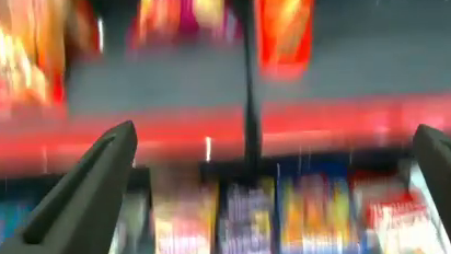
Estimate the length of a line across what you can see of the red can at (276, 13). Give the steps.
True span ≈ 6.3 cm
Opposite edges: (255, 13), (312, 13)
Span in pixels = 312 - 255 = 57 px
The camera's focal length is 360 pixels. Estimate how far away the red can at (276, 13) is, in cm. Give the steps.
Distance from the camera = focal length * true span / span in pixels = 360 * 6.3 / 57 = 39.8 cm
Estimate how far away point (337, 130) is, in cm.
38.2
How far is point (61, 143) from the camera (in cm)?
38.5
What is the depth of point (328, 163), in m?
0.824
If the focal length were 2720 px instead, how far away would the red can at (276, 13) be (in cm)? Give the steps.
Distance from the camera = focal length * true span / span in pixels = 2720 * 6.3 / 57 = 300.6 cm
